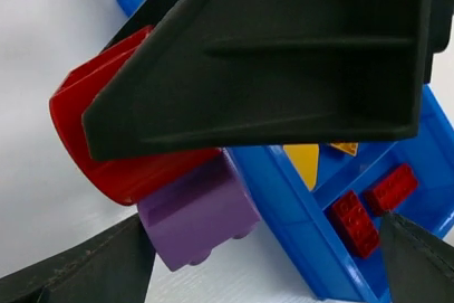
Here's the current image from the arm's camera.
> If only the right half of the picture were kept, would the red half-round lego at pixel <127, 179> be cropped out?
Yes.
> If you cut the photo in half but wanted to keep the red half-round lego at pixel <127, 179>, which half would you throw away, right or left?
Right.
